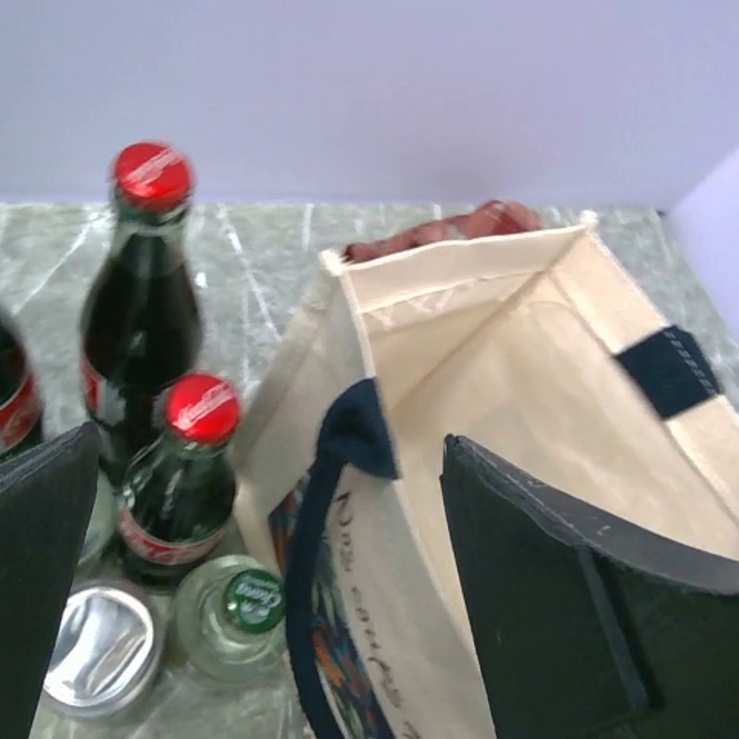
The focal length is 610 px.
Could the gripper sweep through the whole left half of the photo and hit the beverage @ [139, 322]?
Yes
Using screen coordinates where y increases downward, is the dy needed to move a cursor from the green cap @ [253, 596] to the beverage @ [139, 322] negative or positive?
Negative
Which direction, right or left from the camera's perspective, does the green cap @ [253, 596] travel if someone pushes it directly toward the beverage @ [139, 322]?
Left
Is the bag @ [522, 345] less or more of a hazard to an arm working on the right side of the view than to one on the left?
More
